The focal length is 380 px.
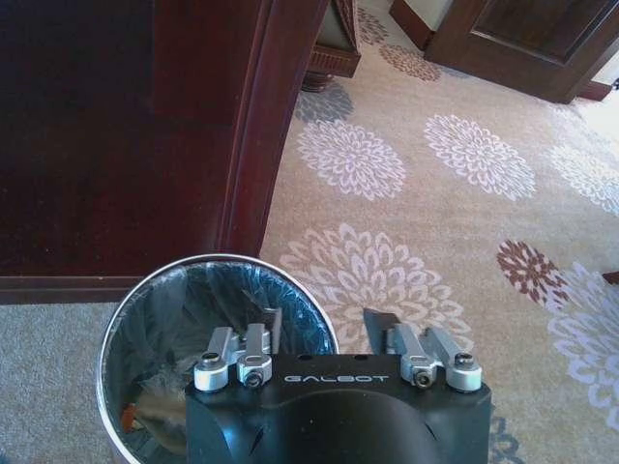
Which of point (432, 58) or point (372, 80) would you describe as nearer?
point (372, 80)

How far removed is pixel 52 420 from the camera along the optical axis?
49.3 cm

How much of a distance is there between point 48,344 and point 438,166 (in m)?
1.08

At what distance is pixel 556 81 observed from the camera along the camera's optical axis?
186.9 centimetres

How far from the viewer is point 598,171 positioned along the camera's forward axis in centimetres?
156.1

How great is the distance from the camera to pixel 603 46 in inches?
69.40

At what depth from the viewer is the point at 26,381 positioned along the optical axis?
50.9 cm

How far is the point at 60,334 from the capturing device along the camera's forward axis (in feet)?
1.82

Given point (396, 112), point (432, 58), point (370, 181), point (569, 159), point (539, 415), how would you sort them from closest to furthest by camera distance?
point (539, 415), point (370, 181), point (396, 112), point (569, 159), point (432, 58)

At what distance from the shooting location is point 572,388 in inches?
30.68

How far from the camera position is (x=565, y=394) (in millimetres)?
763

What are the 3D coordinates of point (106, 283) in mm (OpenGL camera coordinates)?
(-313, -78, -590)

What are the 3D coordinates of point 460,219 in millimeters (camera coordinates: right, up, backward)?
(424, 40, -1037)

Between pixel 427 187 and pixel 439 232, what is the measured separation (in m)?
0.17

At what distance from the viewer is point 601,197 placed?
141.4 cm

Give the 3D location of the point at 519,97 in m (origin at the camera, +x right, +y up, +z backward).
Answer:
(1.046, 0.673, -1.842)

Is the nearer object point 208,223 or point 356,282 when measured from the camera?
point 208,223

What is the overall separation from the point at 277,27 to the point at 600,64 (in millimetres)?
2138

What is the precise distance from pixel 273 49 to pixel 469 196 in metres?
0.90

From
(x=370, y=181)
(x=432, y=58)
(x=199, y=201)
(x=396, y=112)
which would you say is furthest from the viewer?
(x=432, y=58)

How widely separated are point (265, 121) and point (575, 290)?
97.4 centimetres

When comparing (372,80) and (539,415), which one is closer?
(539,415)

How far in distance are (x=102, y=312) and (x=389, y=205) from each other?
0.69 m
